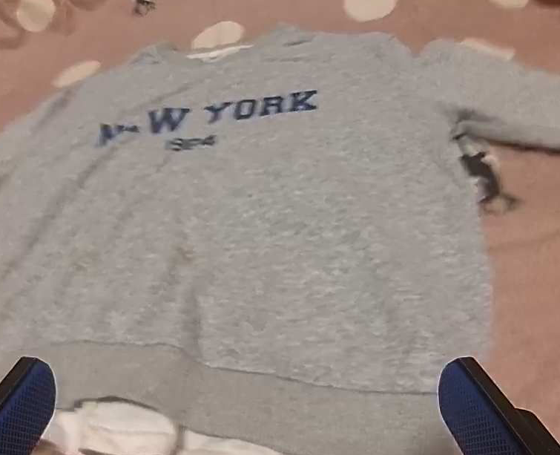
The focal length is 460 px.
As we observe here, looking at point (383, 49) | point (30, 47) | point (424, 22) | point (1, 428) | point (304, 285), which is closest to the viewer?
point (1, 428)

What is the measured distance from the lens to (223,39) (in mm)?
545

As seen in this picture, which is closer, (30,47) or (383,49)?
(383,49)

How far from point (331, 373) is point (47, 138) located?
1.291 feet

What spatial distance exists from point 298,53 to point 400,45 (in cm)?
11.1

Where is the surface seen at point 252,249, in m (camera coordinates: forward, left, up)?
(0.296, 0.018, -0.014)

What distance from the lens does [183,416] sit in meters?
0.21

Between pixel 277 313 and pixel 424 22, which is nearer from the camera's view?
pixel 277 313

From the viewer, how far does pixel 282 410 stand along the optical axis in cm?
21.2

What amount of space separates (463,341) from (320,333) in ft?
0.25

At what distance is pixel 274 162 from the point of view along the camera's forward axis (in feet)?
1.15

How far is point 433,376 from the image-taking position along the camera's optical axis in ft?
0.66

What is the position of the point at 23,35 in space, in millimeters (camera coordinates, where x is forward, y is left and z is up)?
(602, 404, 308)

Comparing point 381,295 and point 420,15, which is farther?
point 420,15

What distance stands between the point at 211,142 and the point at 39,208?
6.47 inches

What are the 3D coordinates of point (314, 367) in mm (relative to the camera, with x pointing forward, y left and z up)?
(229, -18, -72)

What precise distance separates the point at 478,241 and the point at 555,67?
0.29m

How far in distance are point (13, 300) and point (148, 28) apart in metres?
0.45

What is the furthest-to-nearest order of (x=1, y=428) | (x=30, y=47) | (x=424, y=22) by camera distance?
(x=30, y=47)
(x=424, y=22)
(x=1, y=428)

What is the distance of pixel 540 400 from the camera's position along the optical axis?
196 millimetres

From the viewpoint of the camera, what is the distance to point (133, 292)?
0.880ft

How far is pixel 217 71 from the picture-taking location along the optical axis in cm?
47.9

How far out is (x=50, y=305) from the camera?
0.27 metres
